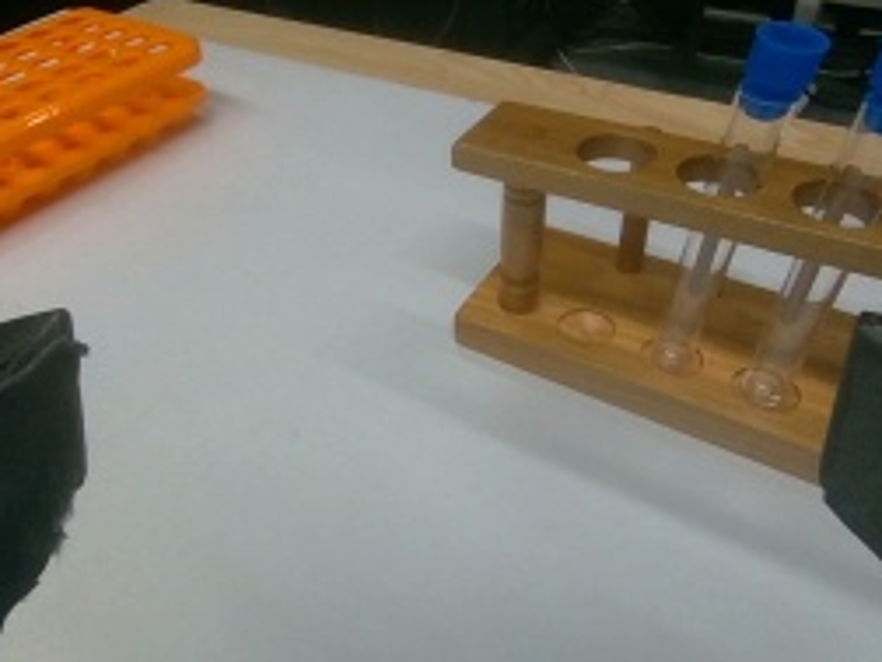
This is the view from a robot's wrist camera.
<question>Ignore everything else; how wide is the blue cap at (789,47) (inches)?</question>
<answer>About 0.6in</answer>
